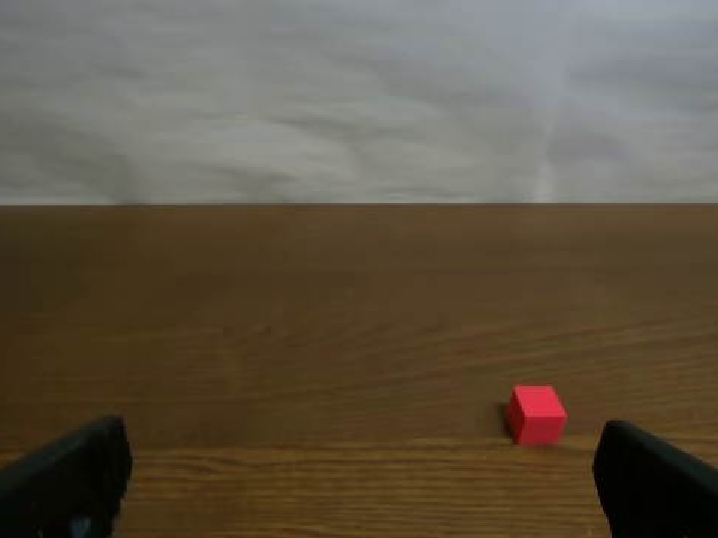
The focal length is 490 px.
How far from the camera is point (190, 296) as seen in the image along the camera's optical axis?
0.452 meters

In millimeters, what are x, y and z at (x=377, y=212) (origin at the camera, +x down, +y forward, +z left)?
(-72, 624, -24)

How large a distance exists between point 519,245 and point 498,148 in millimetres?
144

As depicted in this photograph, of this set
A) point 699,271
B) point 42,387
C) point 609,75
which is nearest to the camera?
point 42,387

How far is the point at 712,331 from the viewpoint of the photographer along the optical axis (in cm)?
41.7

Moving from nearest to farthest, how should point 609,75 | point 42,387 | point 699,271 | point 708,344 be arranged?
1. point 42,387
2. point 708,344
3. point 699,271
4. point 609,75

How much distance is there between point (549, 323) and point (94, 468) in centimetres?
39.8

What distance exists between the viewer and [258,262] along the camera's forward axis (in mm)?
510

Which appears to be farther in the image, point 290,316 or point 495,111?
point 495,111

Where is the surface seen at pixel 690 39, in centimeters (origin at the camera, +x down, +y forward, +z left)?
(-26.4, 55.6, -38.1)

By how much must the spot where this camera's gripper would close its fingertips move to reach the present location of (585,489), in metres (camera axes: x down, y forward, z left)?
(0.093, 0.187, -0.133)

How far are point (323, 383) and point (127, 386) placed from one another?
0.143m

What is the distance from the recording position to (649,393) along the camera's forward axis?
1.151ft

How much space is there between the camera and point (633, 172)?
0.639 metres

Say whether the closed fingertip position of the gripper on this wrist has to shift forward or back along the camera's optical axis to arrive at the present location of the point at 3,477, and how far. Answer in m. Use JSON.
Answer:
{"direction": "back", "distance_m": 0.026}

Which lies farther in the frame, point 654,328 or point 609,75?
point 609,75

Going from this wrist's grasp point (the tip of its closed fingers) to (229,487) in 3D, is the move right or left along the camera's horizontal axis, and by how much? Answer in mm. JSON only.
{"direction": "left", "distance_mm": 75}

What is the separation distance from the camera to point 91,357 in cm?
37.7

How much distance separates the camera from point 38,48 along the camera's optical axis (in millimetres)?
532

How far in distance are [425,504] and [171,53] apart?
0.527m

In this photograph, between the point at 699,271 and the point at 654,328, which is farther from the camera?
the point at 699,271

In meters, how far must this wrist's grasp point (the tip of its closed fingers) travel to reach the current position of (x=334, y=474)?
0.214

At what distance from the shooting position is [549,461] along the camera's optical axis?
300 mm

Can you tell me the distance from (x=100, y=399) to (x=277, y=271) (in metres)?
0.205

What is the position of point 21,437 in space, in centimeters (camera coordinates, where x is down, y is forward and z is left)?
(11.0, 31.1, 22.0)

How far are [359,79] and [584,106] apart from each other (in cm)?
27.7

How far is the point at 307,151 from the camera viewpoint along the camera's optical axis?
24.06 inches
